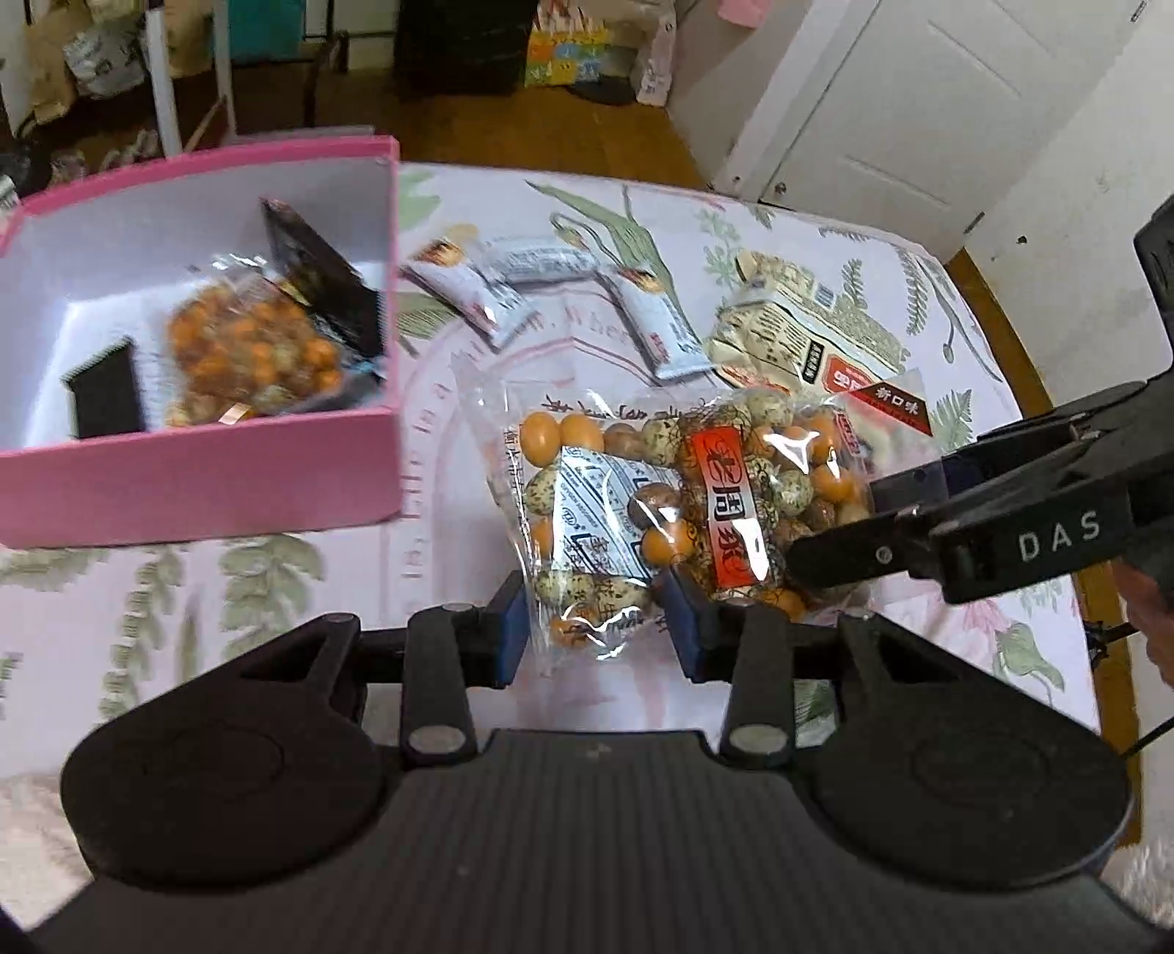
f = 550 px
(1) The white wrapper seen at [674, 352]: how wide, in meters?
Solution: 0.037 m
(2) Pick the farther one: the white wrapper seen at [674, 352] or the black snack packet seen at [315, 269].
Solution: The white wrapper
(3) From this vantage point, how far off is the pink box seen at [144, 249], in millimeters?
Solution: 264 mm
